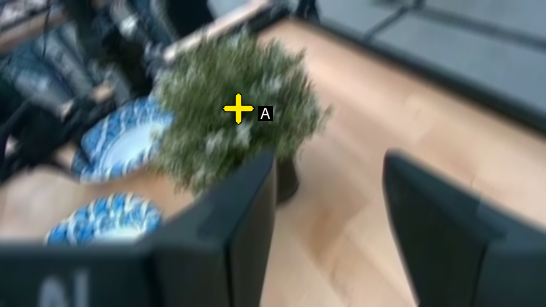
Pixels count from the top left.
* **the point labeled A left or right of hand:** left
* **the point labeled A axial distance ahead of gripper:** 23 centimetres
